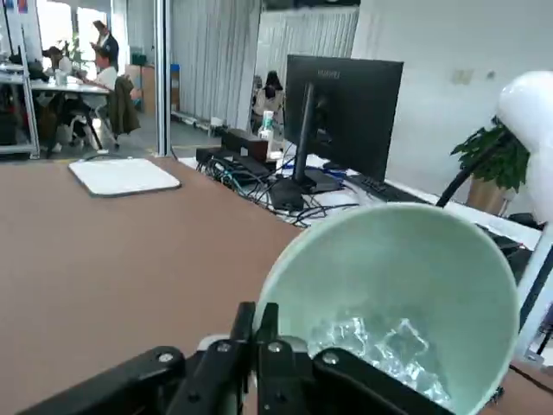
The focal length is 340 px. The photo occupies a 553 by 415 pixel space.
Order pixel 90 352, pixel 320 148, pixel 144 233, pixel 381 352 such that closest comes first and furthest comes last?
pixel 381 352 < pixel 90 352 < pixel 144 233 < pixel 320 148

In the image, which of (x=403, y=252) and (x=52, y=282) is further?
(x=52, y=282)

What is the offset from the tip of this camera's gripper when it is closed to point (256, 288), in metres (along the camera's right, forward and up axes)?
(-0.028, 0.401, -0.075)

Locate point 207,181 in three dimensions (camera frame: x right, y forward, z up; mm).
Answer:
(-221, 1061, 96)

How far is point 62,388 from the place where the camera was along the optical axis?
0.35 meters

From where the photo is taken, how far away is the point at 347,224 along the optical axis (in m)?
0.16

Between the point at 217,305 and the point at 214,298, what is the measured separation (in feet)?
0.06

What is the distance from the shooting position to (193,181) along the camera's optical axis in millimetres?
1053

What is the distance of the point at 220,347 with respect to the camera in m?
0.11

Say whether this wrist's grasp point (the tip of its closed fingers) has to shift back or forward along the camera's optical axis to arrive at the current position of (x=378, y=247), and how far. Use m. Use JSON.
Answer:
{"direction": "forward", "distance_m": 0.020}

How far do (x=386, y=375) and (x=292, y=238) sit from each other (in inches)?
25.77

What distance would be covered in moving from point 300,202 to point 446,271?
0.75m

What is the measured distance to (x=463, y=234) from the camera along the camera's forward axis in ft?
0.51

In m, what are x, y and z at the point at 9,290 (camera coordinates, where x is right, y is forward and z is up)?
(-0.383, 0.476, -0.111)

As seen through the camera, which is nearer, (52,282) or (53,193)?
(52,282)

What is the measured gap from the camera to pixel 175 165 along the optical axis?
1182 mm

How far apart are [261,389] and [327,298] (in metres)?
0.11

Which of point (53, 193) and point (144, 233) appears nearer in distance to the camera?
point (144, 233)

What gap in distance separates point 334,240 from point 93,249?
1.869 feet

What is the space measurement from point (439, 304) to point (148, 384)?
0.15m

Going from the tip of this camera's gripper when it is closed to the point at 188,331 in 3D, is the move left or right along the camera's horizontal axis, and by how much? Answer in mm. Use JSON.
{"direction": "left", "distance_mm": 110}

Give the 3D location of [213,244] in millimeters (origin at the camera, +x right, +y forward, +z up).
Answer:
(-130, 683, -65)

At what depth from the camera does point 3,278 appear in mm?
496

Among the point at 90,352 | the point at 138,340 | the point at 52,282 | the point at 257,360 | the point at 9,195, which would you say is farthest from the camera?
the point at 9,195

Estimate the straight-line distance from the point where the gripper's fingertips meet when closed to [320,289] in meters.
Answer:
0.04

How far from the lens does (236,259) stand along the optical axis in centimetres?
63.4

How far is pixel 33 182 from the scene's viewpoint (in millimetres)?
877
